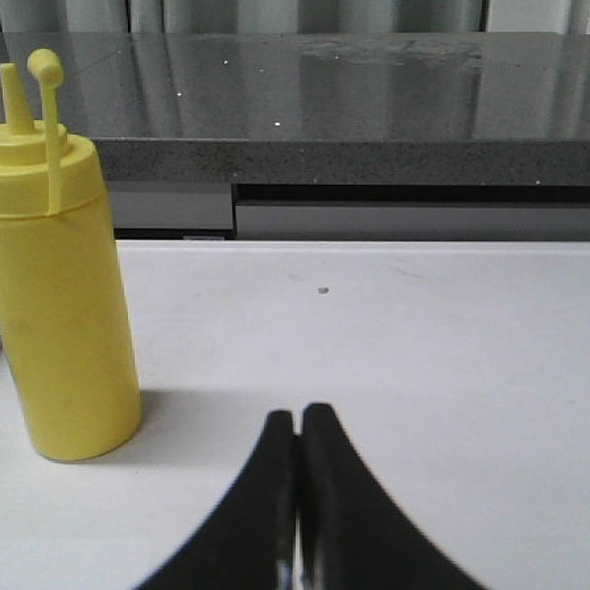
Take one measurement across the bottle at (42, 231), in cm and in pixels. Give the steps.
Real size ≈ 19.8 cm
Edges: (0, 66), (100, 453)
Size in the image = √((100 − 0)² + (453 − 66)²) = 400 px
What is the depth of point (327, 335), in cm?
45.8
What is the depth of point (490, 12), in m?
1.061
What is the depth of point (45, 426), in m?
0.341
